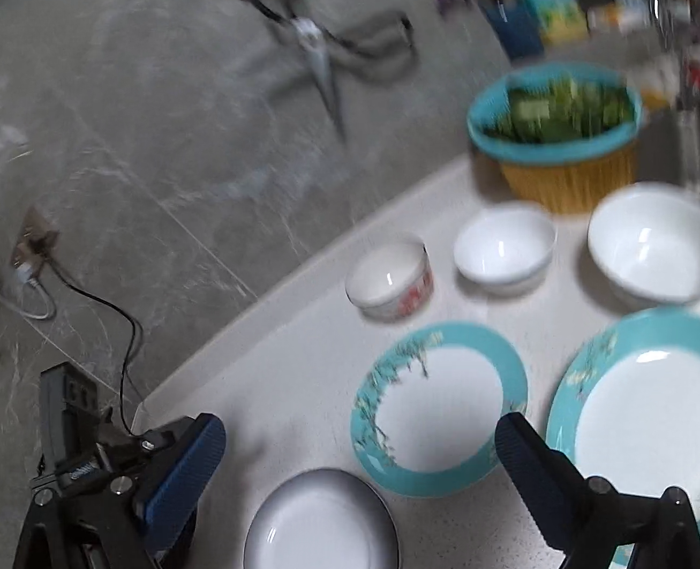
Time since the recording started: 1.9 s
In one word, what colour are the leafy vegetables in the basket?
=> Green
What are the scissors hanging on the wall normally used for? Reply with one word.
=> Cutting
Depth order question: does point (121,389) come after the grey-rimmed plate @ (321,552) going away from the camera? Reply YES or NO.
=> YES
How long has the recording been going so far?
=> The recording has been going for 1.9 s.
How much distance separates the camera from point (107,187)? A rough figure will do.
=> 15 inches
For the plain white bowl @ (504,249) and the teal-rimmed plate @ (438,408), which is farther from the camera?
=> the plain white bowl
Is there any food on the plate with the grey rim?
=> No, the plate with the grey rim is empty.
